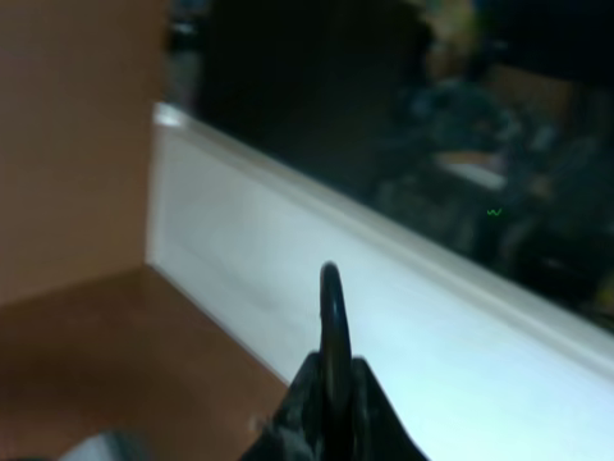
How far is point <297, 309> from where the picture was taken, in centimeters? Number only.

79.1

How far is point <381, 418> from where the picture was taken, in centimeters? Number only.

6.4

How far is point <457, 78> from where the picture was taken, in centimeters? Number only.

78.0

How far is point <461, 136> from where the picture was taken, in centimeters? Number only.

79.7

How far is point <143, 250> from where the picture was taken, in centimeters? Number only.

103.6

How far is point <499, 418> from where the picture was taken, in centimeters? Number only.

55.1

